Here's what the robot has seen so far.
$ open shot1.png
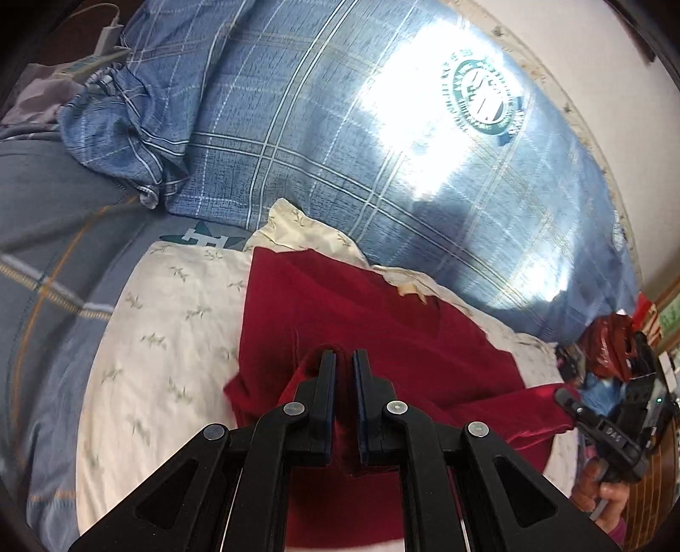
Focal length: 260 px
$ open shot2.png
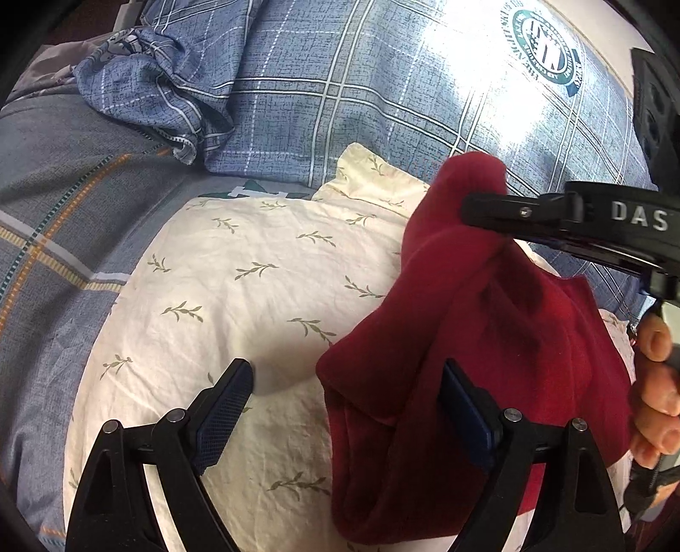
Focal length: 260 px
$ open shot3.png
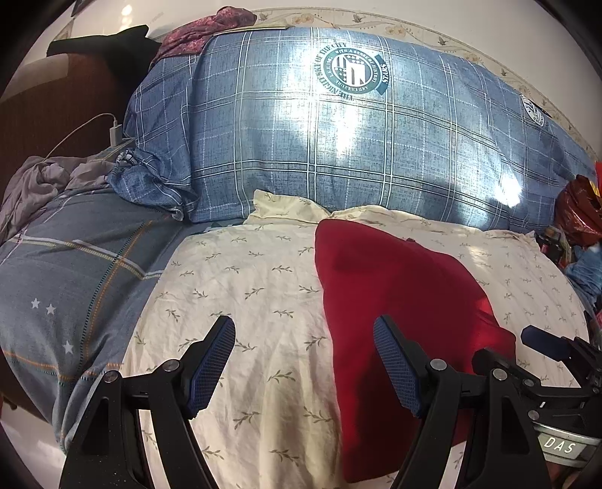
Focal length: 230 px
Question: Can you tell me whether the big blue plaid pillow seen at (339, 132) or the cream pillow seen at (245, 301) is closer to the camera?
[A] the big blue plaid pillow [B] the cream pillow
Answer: B

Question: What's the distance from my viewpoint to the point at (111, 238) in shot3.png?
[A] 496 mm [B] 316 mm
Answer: B

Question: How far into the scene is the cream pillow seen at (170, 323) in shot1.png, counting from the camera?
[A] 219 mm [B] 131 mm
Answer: A

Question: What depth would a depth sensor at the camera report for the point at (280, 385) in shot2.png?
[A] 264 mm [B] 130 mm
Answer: B

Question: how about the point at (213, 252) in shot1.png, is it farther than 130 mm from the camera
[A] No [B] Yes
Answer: B

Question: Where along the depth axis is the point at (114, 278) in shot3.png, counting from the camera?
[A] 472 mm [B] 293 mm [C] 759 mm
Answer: B

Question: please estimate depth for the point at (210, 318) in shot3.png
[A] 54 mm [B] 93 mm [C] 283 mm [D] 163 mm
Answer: C

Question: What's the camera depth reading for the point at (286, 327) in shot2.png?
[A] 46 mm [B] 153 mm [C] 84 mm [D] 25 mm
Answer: B

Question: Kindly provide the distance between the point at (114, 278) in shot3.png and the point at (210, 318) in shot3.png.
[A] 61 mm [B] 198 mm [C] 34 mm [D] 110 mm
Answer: B

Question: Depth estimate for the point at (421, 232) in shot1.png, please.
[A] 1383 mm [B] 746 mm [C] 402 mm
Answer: C

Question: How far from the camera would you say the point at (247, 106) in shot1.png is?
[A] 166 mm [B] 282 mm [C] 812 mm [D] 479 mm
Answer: B

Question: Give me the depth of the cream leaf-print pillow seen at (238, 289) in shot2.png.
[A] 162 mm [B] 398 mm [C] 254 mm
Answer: A

